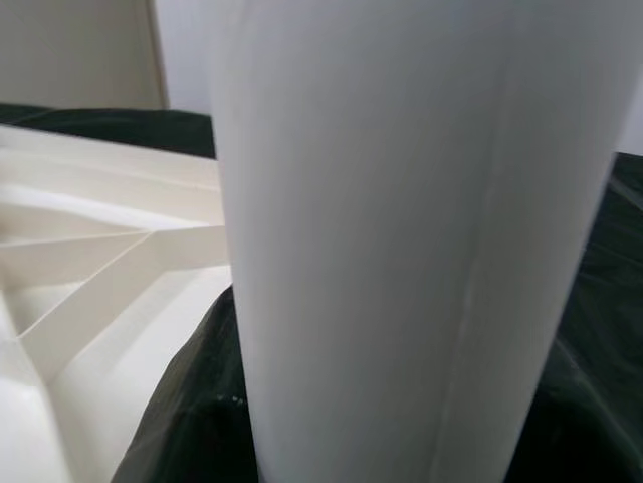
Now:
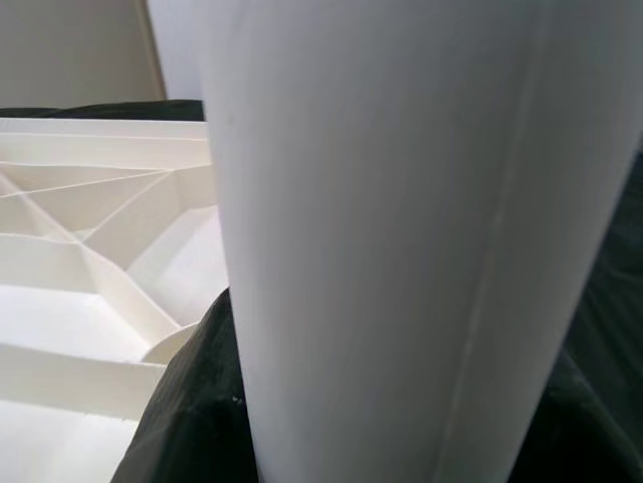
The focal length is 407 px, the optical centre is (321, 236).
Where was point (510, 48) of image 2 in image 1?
out of view
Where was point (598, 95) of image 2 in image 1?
out of view
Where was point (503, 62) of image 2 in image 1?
out of view
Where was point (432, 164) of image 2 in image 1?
out of view
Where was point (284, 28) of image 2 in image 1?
out of view
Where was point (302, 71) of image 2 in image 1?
out of view
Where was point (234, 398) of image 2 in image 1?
on the gripper
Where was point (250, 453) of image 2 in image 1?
on the gripper
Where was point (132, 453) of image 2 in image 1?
on the gripper
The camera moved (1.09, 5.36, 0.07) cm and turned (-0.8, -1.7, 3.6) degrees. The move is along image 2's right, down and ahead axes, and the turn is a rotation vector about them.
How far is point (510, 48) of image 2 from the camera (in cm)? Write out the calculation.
Same point in image 1: out of view, so can't triangulate
Depth ≈ 3.9 cm
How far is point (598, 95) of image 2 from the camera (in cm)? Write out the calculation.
Same point in image 1: out of view, so can't triangulate
Depth ≈ 4.3 cm
